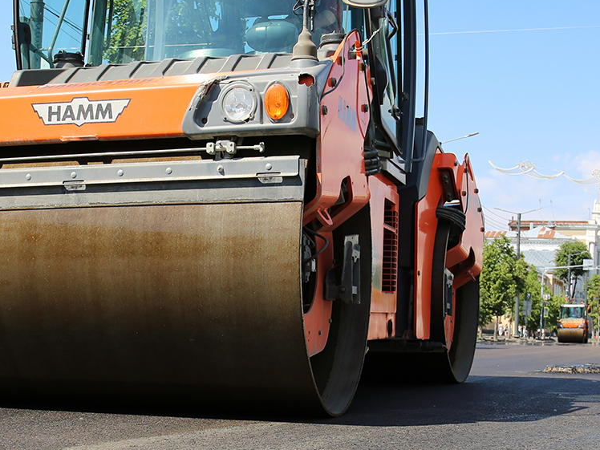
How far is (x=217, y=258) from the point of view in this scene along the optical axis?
400 centimetres

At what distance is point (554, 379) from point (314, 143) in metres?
7.72

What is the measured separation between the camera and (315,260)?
452 cm

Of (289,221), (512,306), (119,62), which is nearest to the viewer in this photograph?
(289,221)

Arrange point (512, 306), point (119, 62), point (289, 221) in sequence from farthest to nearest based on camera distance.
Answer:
point (512, 306) → point (119, 62) → point (289, 221)

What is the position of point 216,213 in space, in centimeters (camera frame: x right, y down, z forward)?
(-37, -5, 404)

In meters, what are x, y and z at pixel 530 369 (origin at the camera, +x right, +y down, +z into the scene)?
(3.41, 2.15, 14.30)

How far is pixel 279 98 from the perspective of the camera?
4.07 metres

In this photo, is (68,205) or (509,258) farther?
(509,258)

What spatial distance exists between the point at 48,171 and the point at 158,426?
127 centimetres

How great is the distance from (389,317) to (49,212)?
2.60 meters

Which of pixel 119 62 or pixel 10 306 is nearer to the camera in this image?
pixel 10 306

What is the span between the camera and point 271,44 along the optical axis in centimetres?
518

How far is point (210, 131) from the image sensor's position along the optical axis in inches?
161

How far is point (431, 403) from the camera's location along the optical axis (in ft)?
21.3

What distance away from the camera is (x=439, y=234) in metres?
7.22

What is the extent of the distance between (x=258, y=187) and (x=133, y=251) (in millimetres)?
624

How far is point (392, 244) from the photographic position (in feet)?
20.0

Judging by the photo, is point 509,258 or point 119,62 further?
point 509,258

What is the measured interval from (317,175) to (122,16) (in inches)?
89.3

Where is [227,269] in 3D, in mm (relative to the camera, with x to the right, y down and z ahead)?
(-313, 193, 3994)

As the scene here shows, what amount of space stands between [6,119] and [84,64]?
153cm

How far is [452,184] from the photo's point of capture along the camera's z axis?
737 centimetres
